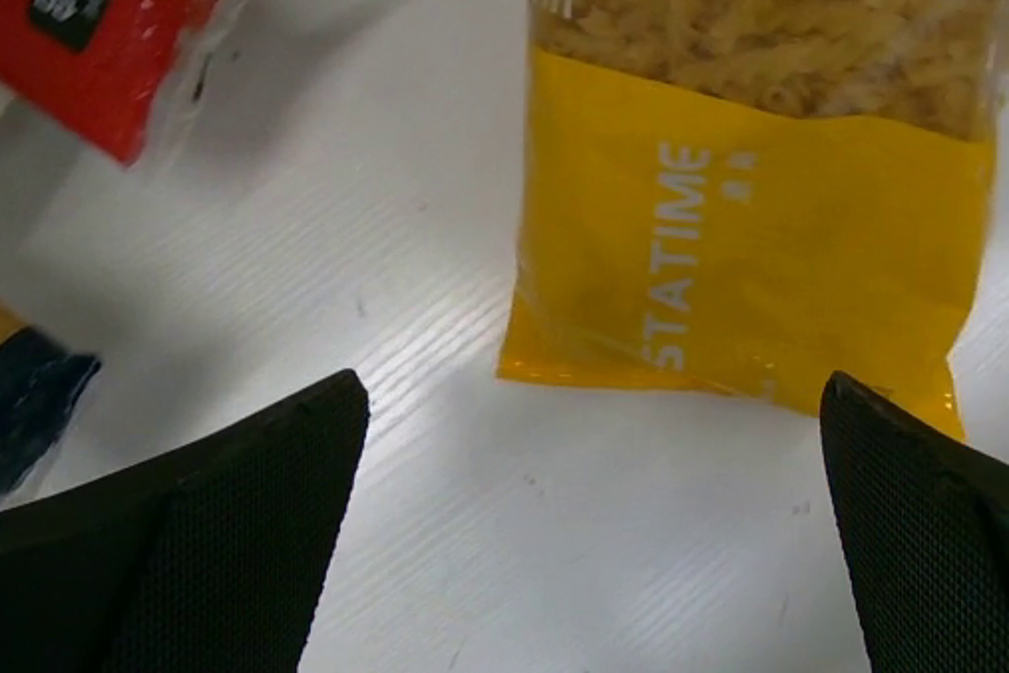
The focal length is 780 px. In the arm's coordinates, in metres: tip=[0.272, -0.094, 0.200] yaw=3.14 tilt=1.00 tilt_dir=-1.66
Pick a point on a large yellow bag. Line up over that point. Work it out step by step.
Large yellow bag: at (785, 0)
Spot straight below the gripper: (548, 387)
Offset right in the image: about 0.054 m
Offset up in the image: about 0.101 m
Image right, in the arm's axes = (cos(yaw), sin(yaw)) = (cos(3.14), sin(3.14)) = (-1.000, 0.002)
Image up, in the arm's axes = (-sin(yaw), cos(yaw)) = (-0.002, -1.000)
Move = offset right * image right + offset up * image up = 0.054 * (-1.000, 0.002) + 0.101 * (-0.002, -1.000) = (-0.054, -0.101) m
New position = tip + move = (0.272, -0.094) + (-0.054, -0.101) = (0.218, -0.195) m
Distance to move = sqrt((-0.054)^2 + (-0.101)^2) = 0.115 m
Lined up to begin with (within 0.02 m)? 0.115 >= 0.02, so no
